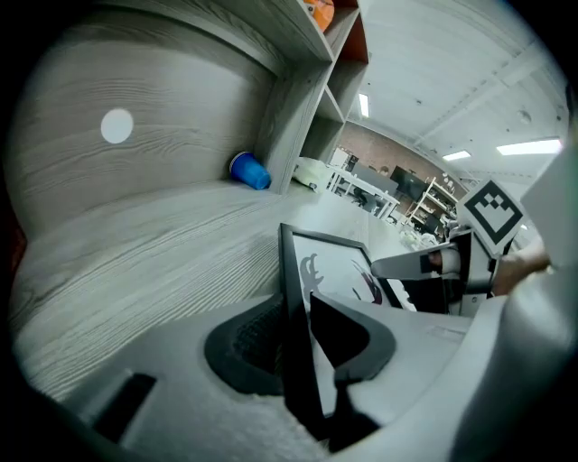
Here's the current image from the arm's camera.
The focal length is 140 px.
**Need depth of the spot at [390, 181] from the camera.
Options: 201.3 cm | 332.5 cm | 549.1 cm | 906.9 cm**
201.3 cm

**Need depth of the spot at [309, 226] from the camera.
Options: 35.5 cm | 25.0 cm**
25.0 cm

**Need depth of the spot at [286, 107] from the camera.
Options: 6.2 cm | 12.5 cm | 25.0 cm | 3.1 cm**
25.0 cm

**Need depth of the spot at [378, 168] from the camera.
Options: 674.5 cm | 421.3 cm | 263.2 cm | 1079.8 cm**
421.3 cm

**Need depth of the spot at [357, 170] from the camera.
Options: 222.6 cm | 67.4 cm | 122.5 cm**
222.6 cm

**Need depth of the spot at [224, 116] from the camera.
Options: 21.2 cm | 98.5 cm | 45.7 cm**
21.2 cm

